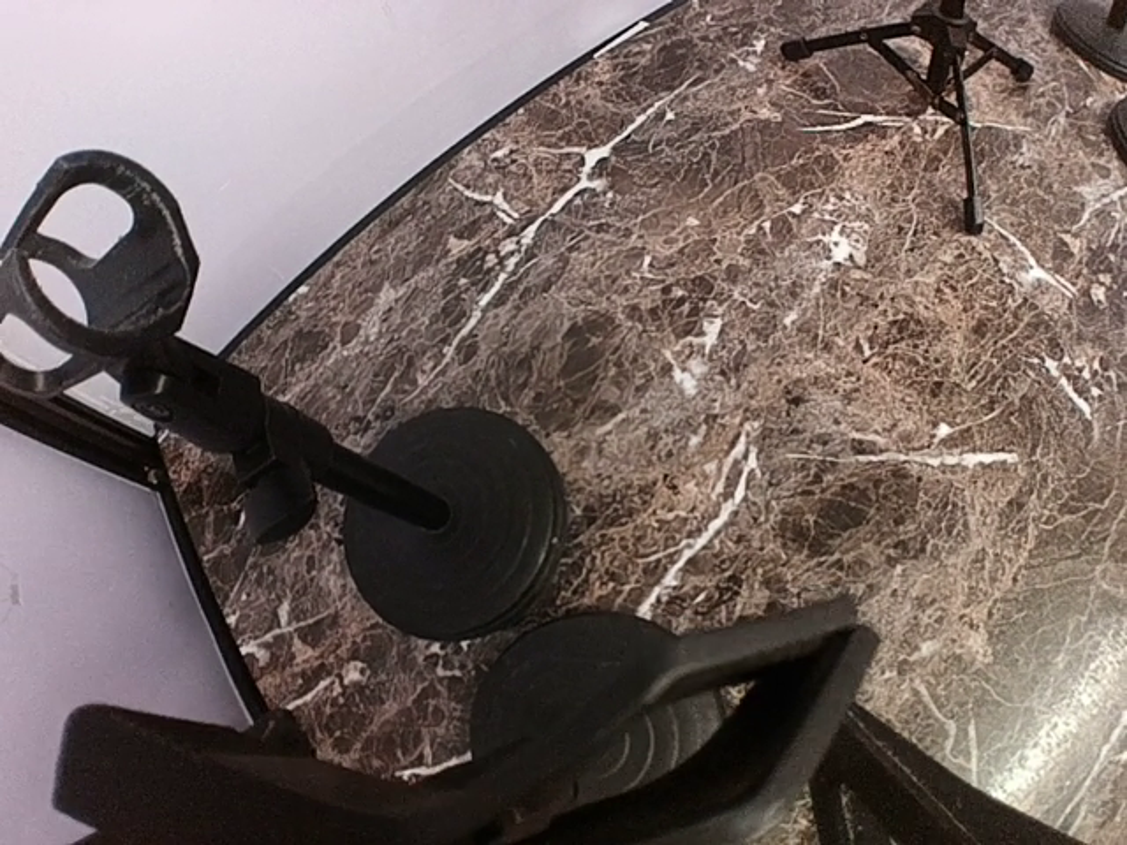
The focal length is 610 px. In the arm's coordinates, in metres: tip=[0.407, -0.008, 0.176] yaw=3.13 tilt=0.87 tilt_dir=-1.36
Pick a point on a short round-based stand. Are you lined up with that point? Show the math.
Short round-based stand: at (464, 580)
Spot straight below the gripper: (661, 701)
Gap right in the image ≈ -0.082 m
Gap up in the image ≈ 0.055 m
Image right, in the arm's axes = (cos(yaw), sin(yaw)) = (cos(3.13), sin(3.13)) = (-1.000, 0.012)
Image up, in the arm's axes = (-sin(yaw), cos(yaw)) = (-0.012, -1.000)
Move = gap right × image right + gap up × image up = -0.082 × (-1.000, 0.012) + 0.055 × (-0.012, -1.000) = (0.081, -0.056) m
Goal = tip + move = (0.407, -0.008) + (0.081, -0.056) = (0.488, -0.064) m
Distance to move = √(0.081² + (-0.056)²) = 0.098 m
Lined up (within 0.02 m)? 0.098 ≥ 0.02, so no
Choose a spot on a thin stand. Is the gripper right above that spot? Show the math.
Thin stand: at (944, 25)
Spot straight below the gripper: (661, 701)
Gap right in the image ≈ 0.209 m
Gap up in the image ≈ 0.308 m
Image right, in the arm's axes = (cos(yaw), sin(yaw)) = (cos(3.13), sin(3.13)) = (-1.000, 0.012)
Image up, in the arm's axes = (-sin(yaw), cos(yaw)) = (-0.012, -1.000)
Move = gap right × image right + gap up × image up = 0.209 × (-1.000, 0.012) + 0.308 × (-0.012, -1.000) = (-0.213, -0.305) m
Goal = tip + move = (0.407, -0.008) + (-0.213, -0.305) = (0.194, -0.313) m
Distance to move = √((-0.213)² + (-0.305)²) = 0.372 m
Lined up (within 0.02 m)? 0.372 ≥ 0.02, so no
